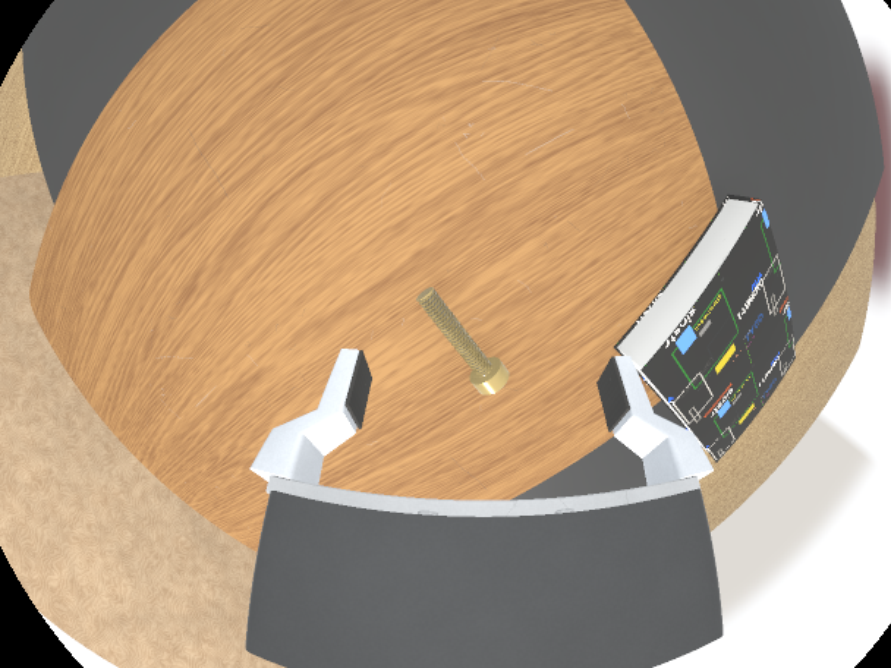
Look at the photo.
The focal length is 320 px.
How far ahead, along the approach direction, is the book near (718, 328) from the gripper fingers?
~4.3 cm
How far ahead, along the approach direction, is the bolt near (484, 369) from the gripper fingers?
~2.5 cm
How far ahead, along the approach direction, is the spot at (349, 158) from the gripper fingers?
~6.9 cm
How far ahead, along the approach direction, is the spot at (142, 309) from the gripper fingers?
~1.9 cm
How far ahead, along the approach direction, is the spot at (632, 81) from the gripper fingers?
~11.6 cm
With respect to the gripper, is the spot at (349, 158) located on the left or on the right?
Left
